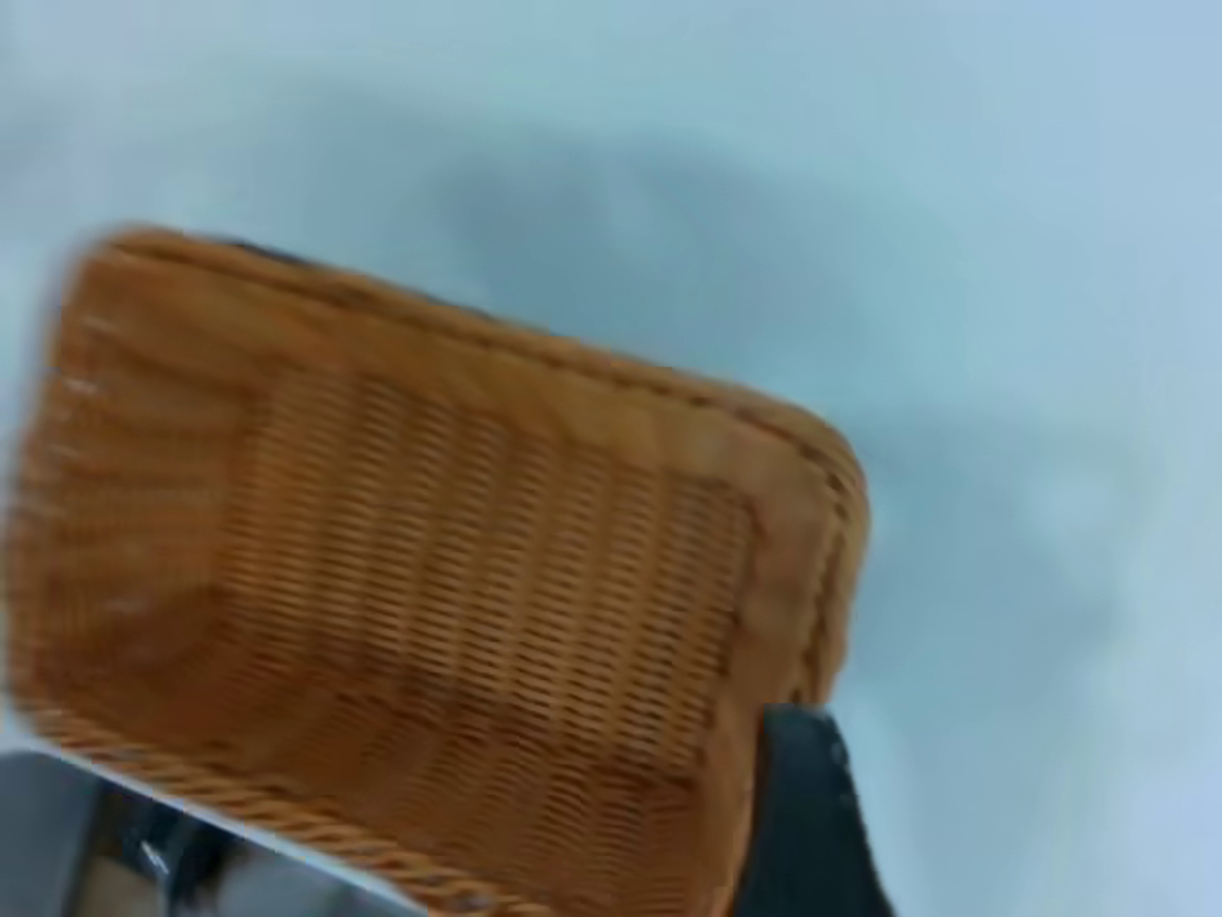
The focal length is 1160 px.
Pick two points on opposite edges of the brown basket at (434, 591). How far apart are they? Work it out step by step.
True span ~ 19.7 cm
Opposite edges: (343, 856), (500, 323)
Apparent span = sqrt((500 - 343)**2 + (856 - 323)**2) = 556 px
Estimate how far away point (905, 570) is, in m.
0.522
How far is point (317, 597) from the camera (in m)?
0.514
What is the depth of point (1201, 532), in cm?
50.1
